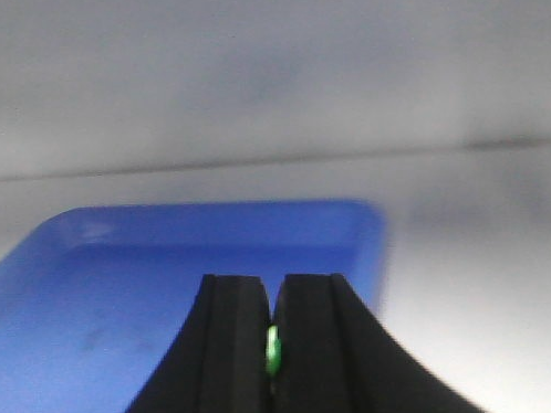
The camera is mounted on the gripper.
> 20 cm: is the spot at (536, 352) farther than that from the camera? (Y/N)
Y
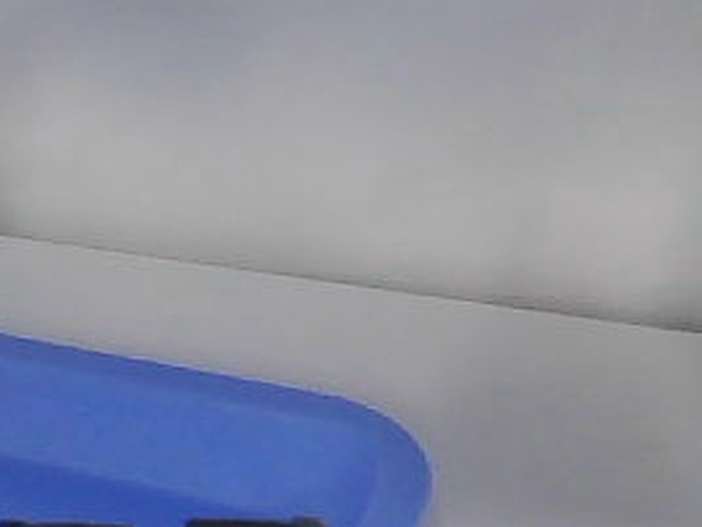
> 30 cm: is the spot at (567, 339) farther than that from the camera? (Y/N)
Y
